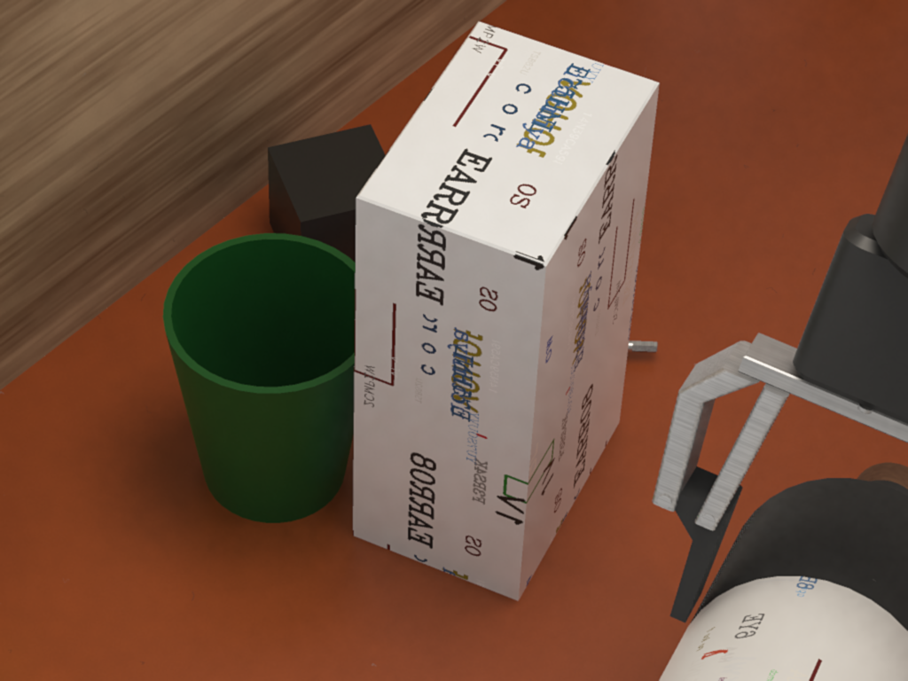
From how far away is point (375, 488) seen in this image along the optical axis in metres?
1.047

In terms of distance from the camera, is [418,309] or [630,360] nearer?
[418,309]

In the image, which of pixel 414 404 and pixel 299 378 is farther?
pixel 299 378

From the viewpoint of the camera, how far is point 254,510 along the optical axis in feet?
3.517

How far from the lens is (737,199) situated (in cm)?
119.9

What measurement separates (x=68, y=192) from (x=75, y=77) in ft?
0.179

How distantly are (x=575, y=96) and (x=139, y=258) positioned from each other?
24.7 centimetres

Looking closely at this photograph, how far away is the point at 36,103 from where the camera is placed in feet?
3.400

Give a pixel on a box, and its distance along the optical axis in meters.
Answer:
[497,304], 0.945 meters

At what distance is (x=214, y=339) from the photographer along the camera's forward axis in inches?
42.18

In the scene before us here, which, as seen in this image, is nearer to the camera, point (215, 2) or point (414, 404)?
point (414, 404)

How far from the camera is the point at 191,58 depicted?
3.612 ft

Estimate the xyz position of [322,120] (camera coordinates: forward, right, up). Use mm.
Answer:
(1204, -55, 93)

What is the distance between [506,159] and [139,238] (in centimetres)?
23.7

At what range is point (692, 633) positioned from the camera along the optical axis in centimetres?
91.4

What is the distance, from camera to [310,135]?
1203mm

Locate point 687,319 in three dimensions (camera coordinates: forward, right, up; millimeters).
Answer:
(1154, 94, 8)

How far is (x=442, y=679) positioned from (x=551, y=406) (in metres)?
0.113
